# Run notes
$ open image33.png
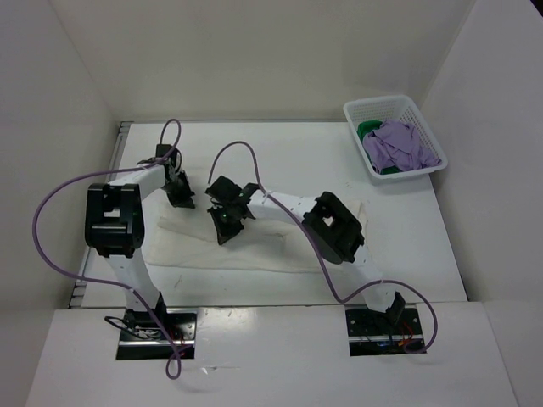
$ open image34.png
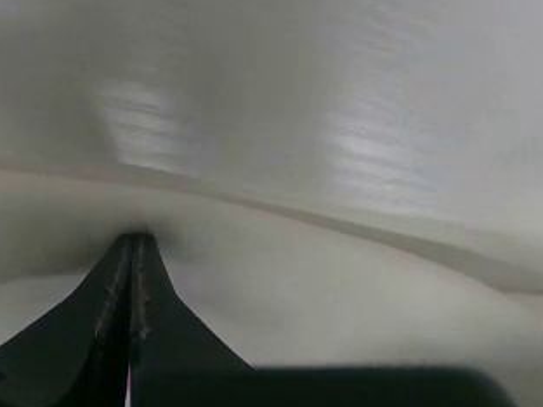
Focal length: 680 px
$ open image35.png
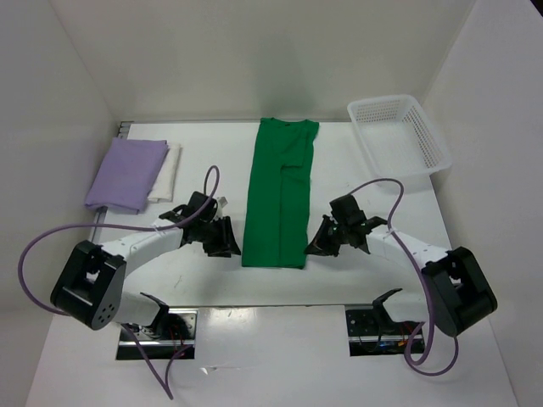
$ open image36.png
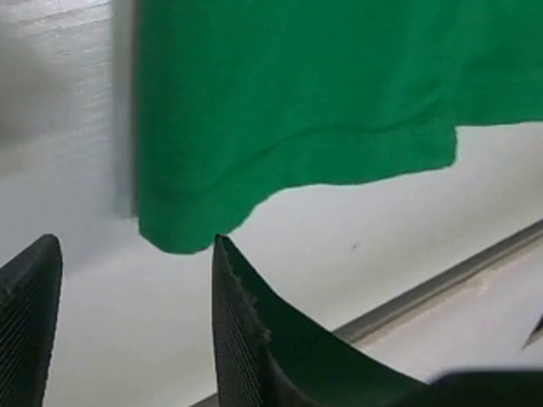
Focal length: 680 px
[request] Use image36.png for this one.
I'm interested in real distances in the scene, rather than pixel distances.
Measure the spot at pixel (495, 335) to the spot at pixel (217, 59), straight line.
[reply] 32.8 cm
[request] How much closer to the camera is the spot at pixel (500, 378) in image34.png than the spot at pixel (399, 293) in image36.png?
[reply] 11.3 cm
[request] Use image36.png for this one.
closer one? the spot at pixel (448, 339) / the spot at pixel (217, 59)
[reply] The spot at pixel (217, 59)
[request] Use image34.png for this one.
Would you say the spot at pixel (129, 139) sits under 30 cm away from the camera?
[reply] Yes
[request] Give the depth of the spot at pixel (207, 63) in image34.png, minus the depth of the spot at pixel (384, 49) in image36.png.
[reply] -8.2 cm
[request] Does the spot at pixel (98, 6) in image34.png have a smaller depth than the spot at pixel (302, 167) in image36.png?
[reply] Yes
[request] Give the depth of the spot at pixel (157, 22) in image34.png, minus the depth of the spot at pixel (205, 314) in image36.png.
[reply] -12.5 cm
